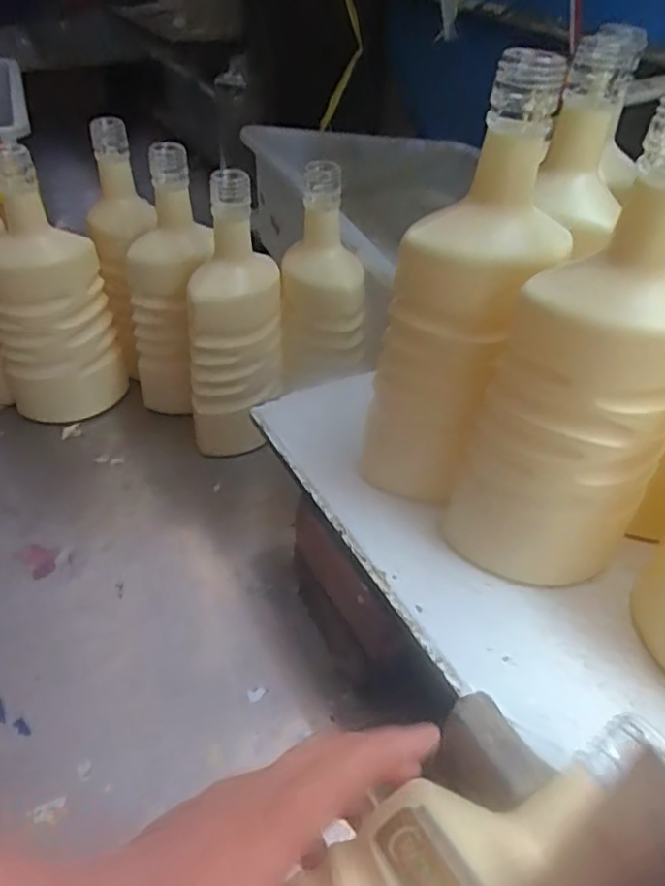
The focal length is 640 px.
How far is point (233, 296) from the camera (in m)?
0.54
